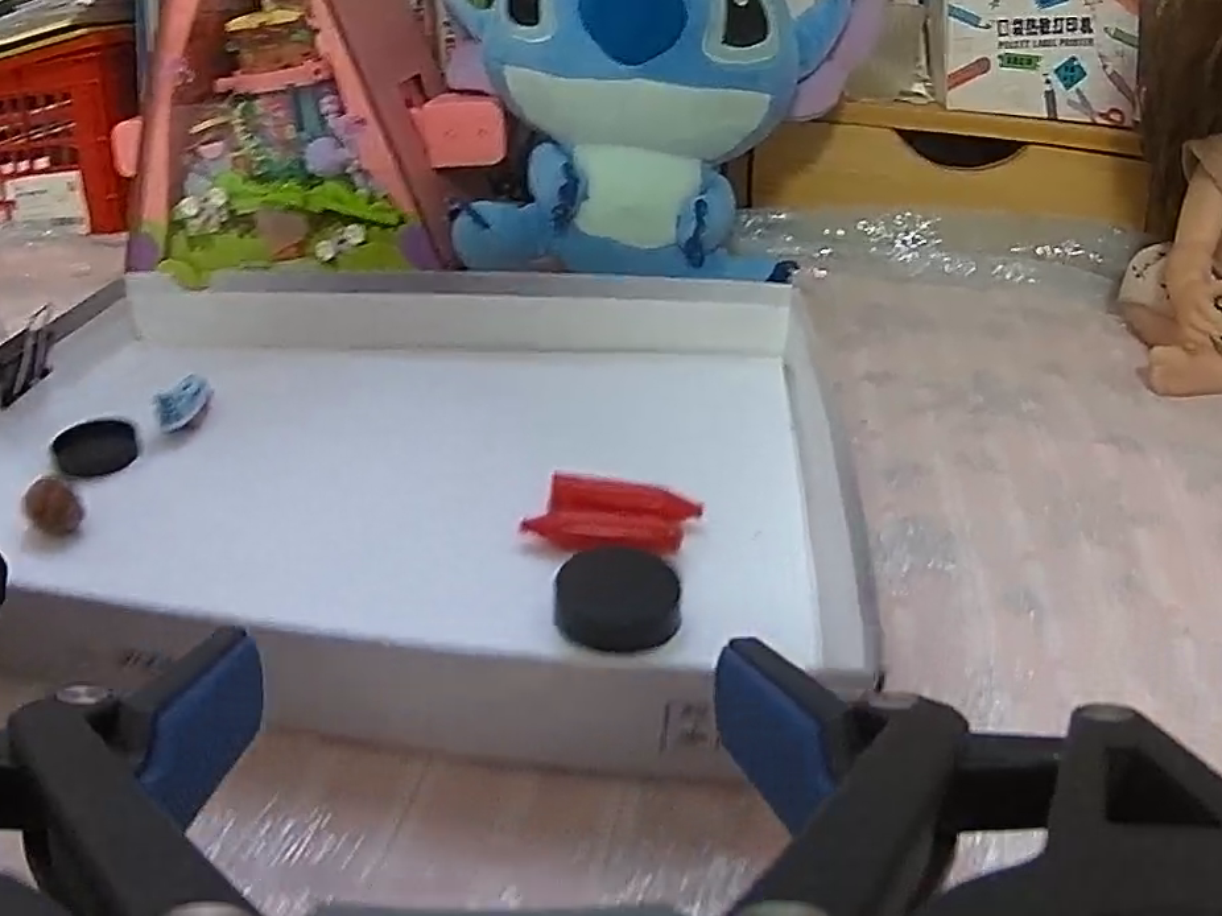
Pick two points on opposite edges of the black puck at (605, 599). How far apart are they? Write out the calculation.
Actual span ≈ 3.2 cm
Edges: (554, 599), (680, 599)
Span in the image = 680 − 554 = 126 px
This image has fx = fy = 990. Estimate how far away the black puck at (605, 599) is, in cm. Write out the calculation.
Distance from the camera = focal length × actual span / span in the image = 990 × 3.2 / 126 = 25.1 cm
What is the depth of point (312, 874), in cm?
18.4
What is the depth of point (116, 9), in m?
0.557
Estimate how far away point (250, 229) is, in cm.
49.8
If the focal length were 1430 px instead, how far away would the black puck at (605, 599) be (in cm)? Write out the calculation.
Distance from the camera = focal length × actual span / span in the image = 1430 × 3.2 / 126 = 36.3 cm
